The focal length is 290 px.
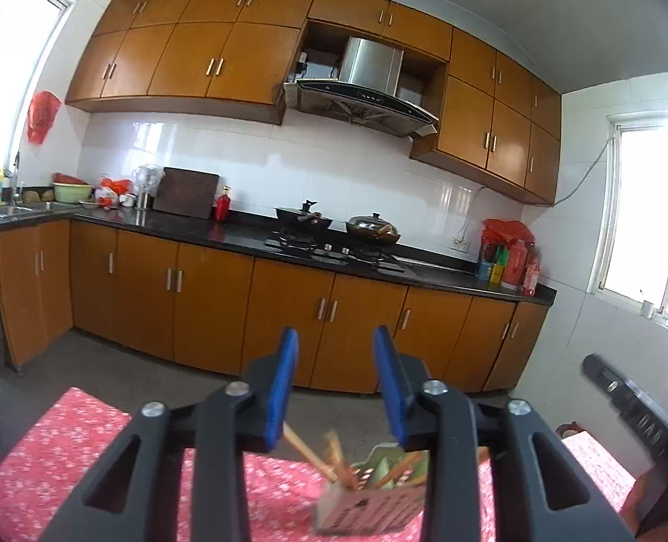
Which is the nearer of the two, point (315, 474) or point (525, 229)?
point (315, 474)

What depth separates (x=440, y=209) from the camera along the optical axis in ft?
6.227

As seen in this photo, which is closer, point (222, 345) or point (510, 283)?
point (222, 345)

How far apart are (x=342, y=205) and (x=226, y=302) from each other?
957mm

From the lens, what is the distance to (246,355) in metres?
1.365

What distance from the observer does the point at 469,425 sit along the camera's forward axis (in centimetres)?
6.3

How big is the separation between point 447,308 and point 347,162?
1.080 metres

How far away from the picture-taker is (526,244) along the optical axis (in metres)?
1.701

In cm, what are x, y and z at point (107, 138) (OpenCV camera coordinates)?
(-169.0, -97.6, 145.7)

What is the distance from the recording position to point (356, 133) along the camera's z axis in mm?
1711

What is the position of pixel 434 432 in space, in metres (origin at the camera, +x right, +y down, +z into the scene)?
(0.028, 0.045, 0.067)

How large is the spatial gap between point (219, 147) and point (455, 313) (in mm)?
1744

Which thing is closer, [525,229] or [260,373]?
[260,373]

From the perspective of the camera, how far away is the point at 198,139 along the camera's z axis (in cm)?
158.4

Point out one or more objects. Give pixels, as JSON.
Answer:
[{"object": "red floral tablecloth", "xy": [81, 455]}, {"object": "perforated utensil holder", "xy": [368, 511]}, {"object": "kitchen counter", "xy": [244, 236]}]

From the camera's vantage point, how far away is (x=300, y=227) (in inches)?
56.67

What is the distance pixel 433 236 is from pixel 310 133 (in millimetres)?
1093

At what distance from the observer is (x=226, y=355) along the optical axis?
1.351m
